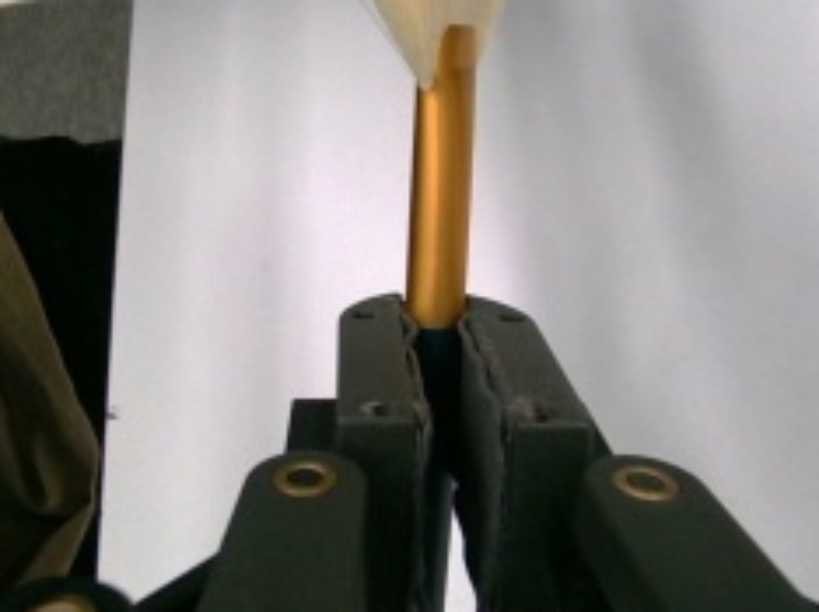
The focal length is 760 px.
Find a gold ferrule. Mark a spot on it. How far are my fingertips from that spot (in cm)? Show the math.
Where the fingertips would meet: at (412, 360), depth ≈ 11.2 cm
Gold ferrule: at (442, 99), depth ≈ 8.9 cm
Ahead = object depth − fingertip depth = 8.9 − 11.2 = -2.3 cm
Right of the fingertips ≈ 0.2 cm
Down from the fingertips ≈ -3.2 cm
Straight-line distance = √(ahead² + right² + down²) = √((-2.3)² + 0.2² + (-3.2)²) = 3.9 cm
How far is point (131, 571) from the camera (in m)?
0.19
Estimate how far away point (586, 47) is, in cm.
23.0
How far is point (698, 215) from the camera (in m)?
0.20
